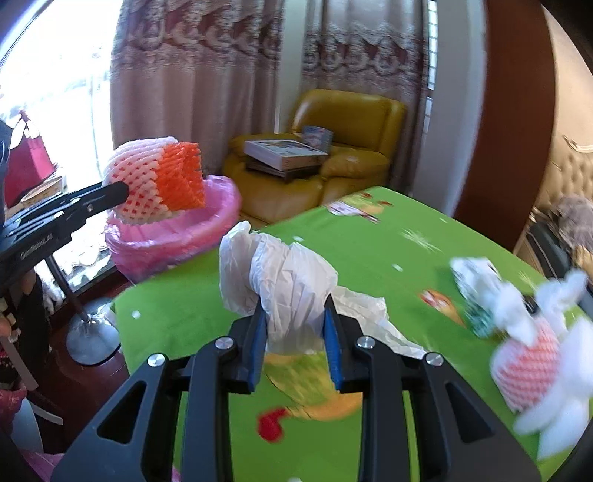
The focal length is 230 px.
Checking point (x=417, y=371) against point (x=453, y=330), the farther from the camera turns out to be point (x=453, y=330).
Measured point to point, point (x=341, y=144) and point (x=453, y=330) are 147 centimetres apart.
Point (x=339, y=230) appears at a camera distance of 35 centimetres.
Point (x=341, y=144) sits 144 centimetres from the camera.
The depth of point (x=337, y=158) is 99 centimetres.
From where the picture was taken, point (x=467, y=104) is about 90 centimetres away.
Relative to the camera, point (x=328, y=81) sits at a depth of 156 centimetres.
